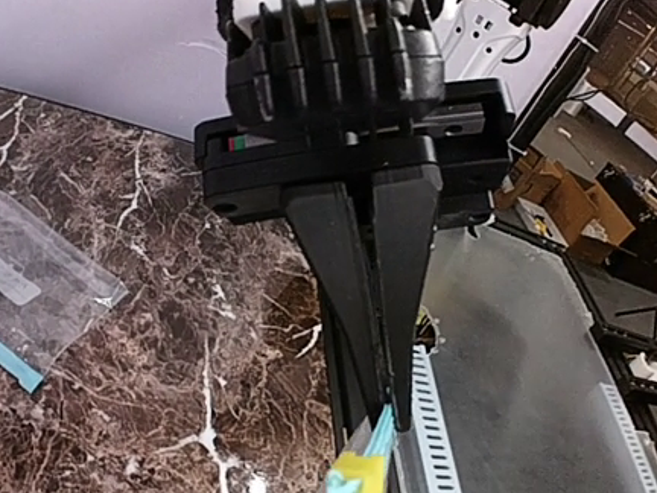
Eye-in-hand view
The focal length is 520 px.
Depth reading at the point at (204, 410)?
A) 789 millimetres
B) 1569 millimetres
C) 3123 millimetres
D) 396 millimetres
D)
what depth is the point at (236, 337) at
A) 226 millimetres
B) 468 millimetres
B)
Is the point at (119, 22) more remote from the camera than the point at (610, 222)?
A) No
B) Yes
A)
